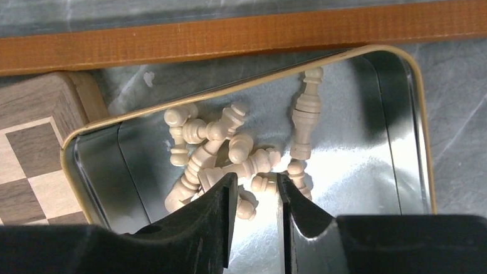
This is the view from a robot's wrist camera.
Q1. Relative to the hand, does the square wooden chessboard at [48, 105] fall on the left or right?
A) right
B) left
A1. B) left

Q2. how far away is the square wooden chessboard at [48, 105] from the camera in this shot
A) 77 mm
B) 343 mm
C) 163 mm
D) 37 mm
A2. C) 163 mm

